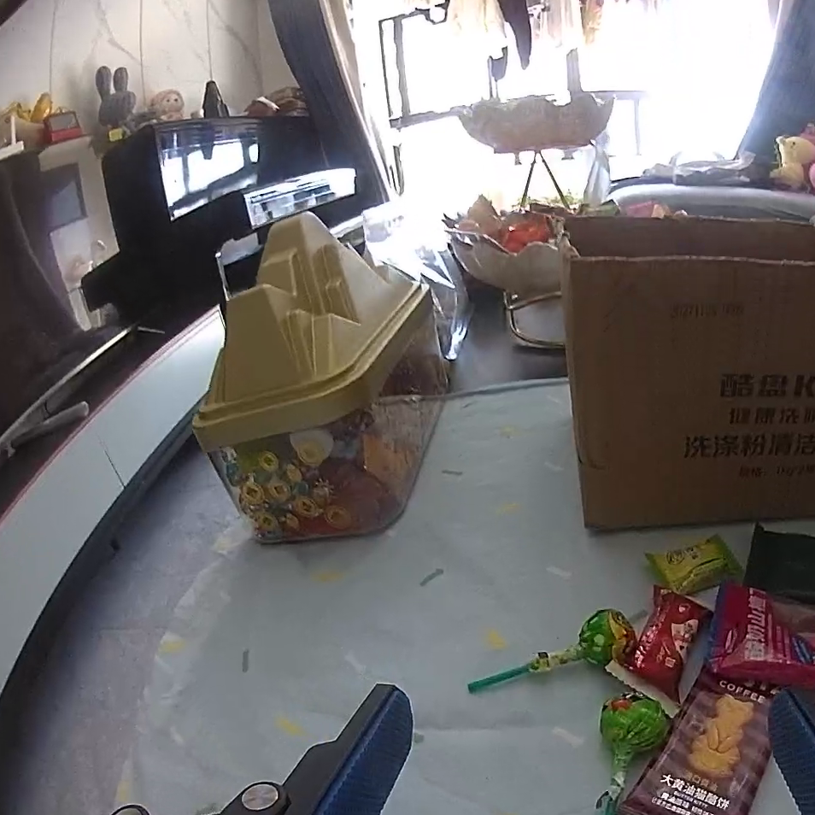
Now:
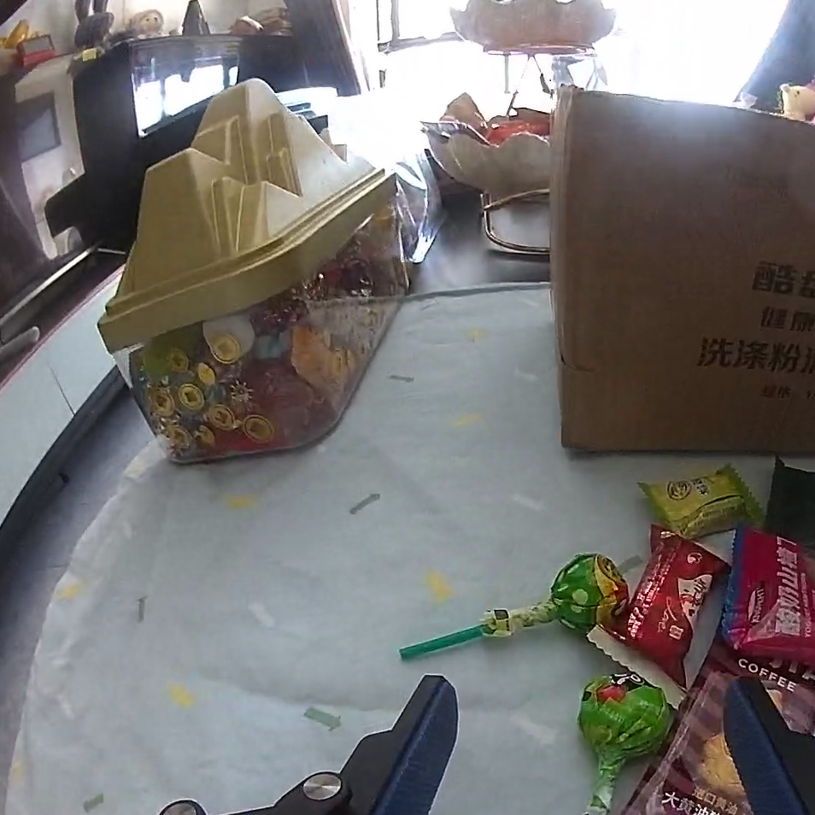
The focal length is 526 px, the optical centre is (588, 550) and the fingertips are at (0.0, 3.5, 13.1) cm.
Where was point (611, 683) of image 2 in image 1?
[621, 697]
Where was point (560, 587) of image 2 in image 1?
[585, 634]
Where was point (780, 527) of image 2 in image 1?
[756, 580]
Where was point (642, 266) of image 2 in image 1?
[633, 387]
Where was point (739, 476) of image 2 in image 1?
[724, 542]
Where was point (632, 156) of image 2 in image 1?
[620, 306]
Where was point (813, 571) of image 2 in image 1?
[780, 612]
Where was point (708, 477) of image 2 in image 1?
[699, 545]
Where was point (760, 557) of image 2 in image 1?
[736, 604]
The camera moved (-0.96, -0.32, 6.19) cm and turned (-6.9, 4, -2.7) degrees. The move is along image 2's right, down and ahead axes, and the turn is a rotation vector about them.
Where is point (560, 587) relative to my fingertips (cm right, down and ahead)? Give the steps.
In image 1: (585, 634)
Lens distortion: too large to triangulate
Depth by eye ≈ 16.5 cm
Right of the camera = (x - centre x) * depth / focal length = (560 - 588) * 16.5 / 526 = -0.9 cm
Down from the camera = (y - centre y) * depth / focal length = (587 - 550) * 16.5 / 526 = 1.2 cm
Offset = (right, down, depth) - fingertips = (-0.9, 1.2, 16.5) - (0.0, 3.5, 13.1) = (-0.9, -2.3, 3.4) cm
Is that point where the fingertips would close? no
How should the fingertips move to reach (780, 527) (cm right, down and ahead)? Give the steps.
In image 1: (756, 580)
Lens distortion: small
Corrected for the turn = (756, 580) rotated by (6.9, -4, 2.7) degrees = (716, 523)
Shift in x = 716 - 780 = -64 px
Pixels from centre = 716 - 588 = 128 px
Depth = (focal length * move right - pixels from centre * move ahead) / shift = (526 * (-0.96) - 128 * 6.19) / (-64) = (-504.96 - 792.32) / (-64) = -1297.28 / (-64) = 20.3 cm
Right of the camera ≈ 7.8 cm
Down from the camera ≈ -0.9 cm
Offset = (right, down, depth) - fingertips = (7.8, -0.9, 20.3) - (0.0, 3.5, 13.1) = (7.8, -4.4, 7.2) cm
Is that point where the fingertips would close? no
